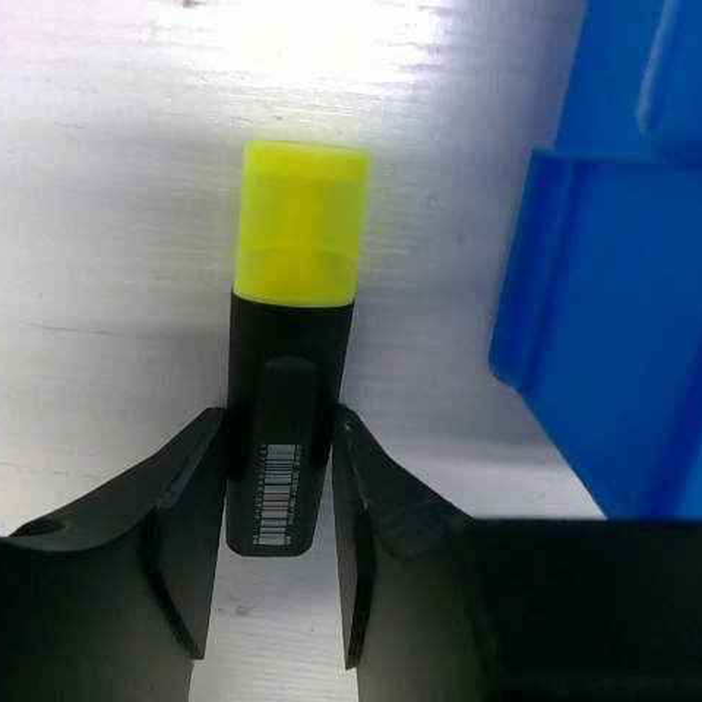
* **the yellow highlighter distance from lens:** 11 cm.
